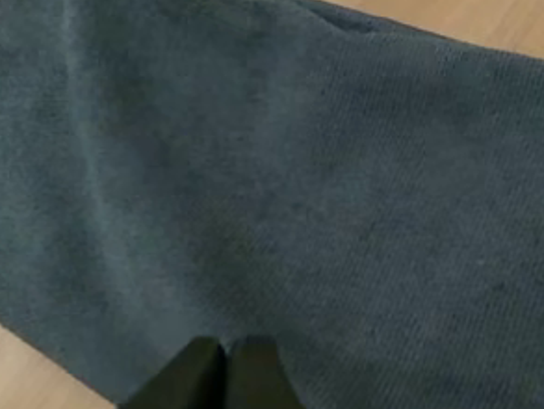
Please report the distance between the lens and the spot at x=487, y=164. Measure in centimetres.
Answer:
28.5 centimeters.
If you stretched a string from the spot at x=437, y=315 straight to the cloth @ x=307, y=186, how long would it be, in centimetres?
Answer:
7.7 centimeters.
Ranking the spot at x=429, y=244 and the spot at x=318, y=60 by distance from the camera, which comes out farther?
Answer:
The spot at x=318, y=60.
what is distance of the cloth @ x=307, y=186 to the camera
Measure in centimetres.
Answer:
30.4 centimeters.
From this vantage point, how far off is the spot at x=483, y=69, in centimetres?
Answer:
29.9 centimeters.
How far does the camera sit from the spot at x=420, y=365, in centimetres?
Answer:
26.0 centimeters.
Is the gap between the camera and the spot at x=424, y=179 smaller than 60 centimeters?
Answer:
Yes.
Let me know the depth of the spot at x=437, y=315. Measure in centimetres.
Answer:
26.7 centimeters.
